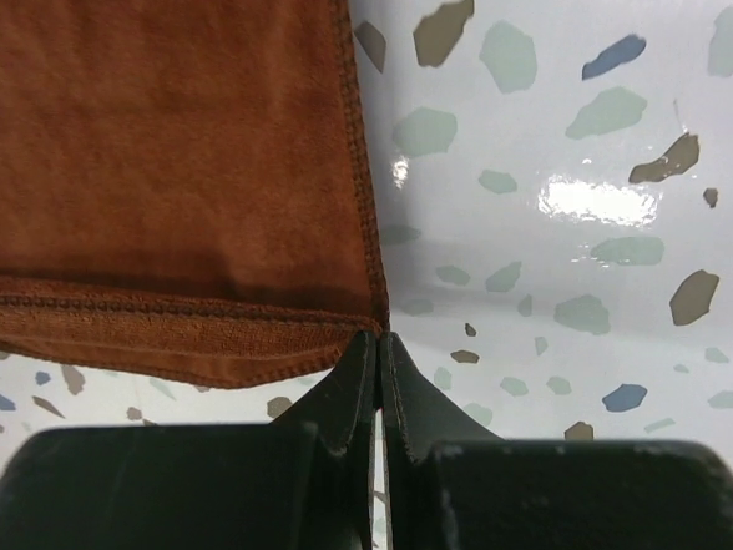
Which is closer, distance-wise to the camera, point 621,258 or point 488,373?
point 621,258

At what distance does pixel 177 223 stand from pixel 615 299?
5.98 inches

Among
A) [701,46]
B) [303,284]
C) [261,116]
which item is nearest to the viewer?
[701,46]

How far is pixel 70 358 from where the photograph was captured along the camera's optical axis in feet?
0.737

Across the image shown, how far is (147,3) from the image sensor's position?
0.143 meters

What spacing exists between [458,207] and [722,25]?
0.082 metres

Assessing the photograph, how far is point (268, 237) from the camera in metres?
0.168

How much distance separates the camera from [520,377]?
7.20 inches

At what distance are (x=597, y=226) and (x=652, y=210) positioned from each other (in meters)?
0.016

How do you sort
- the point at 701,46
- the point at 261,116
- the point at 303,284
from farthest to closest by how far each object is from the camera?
the point at 303,284, the point at 261,116, the point at 701,46

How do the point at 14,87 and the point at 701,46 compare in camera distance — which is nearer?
the point at 701,46

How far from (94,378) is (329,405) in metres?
0.197

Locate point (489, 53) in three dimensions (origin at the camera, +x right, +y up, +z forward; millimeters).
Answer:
(34, 61, 135)

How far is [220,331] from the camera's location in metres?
0.177

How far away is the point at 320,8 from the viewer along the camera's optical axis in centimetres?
13.4

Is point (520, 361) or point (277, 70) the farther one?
point (520, 361)

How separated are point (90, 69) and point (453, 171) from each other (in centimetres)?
11.7

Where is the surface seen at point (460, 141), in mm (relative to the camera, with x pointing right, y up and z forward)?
(28, 40, 148)

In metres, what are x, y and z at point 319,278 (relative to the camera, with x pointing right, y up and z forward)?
(-0.016, -0.001, 0.170)

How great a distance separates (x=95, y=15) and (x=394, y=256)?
11.6 centimetres

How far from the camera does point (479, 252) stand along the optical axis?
163 mm

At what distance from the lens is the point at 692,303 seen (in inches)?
6.08

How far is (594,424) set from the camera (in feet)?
0.609
